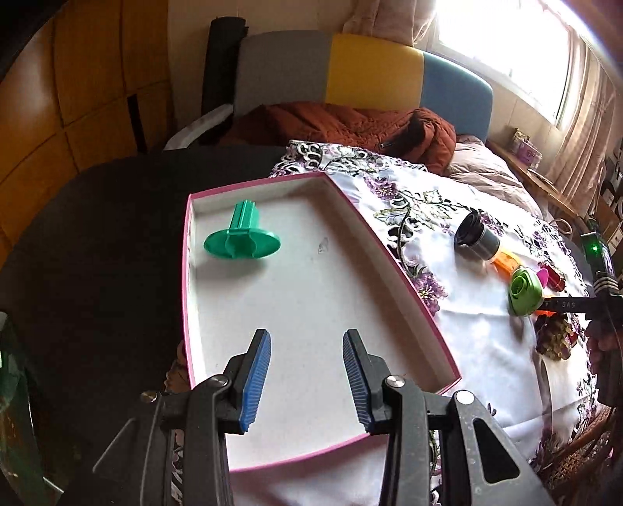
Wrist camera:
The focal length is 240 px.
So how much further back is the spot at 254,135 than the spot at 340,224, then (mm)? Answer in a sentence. The spot at 254,135 is more remote from the camera than the spot at 340,224 by 393 mm.
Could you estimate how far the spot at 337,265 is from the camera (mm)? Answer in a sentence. In this image, the depth of the spot at 337,265 is roughly 249 mm.
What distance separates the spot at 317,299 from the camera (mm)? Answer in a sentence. Seen from the camera, the spot at 317,299 lies at a depth of 221 mm.
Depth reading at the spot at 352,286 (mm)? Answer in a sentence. In camera coordinates, the spot at 352,286 has a depth of 233 mm.
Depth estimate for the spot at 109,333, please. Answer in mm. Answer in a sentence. Relative to the camera, the spot at 109,333 sits at a depth of 181 mm.
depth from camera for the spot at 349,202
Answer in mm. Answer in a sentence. From where the picture was taken, the spot at 349,202 is about 276 mm away.
